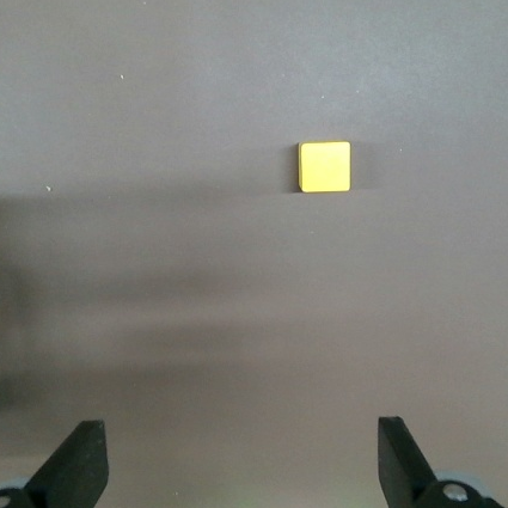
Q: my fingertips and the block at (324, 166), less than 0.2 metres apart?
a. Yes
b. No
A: b. No
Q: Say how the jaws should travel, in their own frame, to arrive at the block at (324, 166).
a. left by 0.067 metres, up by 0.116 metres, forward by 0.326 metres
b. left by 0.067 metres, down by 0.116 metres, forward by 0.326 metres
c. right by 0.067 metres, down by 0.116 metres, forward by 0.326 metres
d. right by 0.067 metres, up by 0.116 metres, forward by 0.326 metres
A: d. right by 0.067 metres, up by 0.116 metres, forward by 0.326 metres
